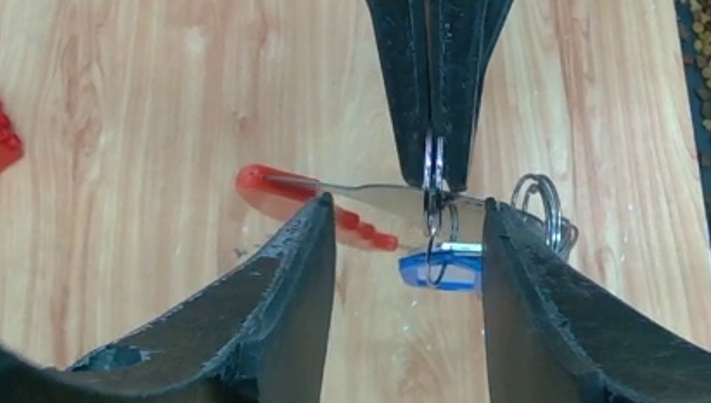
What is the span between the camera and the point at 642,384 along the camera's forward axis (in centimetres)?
6.7

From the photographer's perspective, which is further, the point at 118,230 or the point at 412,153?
the point at 118,230

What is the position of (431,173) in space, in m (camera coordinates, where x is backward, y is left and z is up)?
(-0.147, -0.015, 0.006)

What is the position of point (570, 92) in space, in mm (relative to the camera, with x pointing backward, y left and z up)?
(-421, -124, 63)

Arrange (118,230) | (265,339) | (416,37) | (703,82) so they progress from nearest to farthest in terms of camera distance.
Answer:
1. (265,339)
2. (416,37)
3. (703,82)
4. (118,230)

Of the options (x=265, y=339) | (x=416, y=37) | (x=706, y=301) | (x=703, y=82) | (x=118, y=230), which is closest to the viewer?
(x=265, y=339)

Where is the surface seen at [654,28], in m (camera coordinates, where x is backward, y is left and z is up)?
(-0.419, -0.176, 0.101)

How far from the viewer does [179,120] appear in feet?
1.52

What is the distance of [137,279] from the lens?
0.45 meters

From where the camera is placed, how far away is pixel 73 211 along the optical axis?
0.47 m

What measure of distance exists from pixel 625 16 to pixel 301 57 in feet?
0.64

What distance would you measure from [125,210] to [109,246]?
23 mm

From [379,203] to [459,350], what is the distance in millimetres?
91

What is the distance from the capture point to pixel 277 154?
1.469ft

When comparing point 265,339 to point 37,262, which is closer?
point 265,339

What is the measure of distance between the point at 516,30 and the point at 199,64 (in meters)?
0.20

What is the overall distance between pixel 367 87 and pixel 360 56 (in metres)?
0.02

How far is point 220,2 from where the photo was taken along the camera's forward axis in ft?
1.56

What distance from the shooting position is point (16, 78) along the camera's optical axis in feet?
1.61

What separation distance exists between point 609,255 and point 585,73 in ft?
0.35

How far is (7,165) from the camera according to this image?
0.48m

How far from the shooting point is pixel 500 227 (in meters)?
0.13

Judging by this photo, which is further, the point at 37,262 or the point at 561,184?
the point at 37,262
